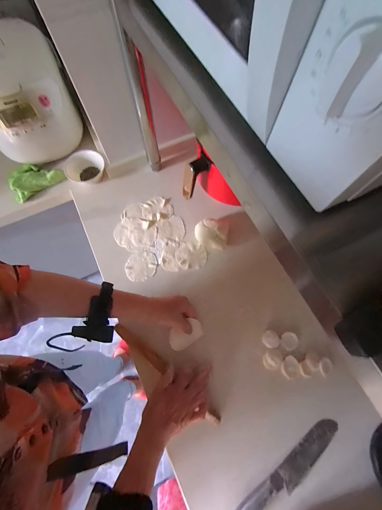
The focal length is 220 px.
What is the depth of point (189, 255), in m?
0.598
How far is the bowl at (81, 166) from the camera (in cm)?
67.3
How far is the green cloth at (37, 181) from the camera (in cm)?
66.7
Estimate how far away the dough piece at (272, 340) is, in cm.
53.3
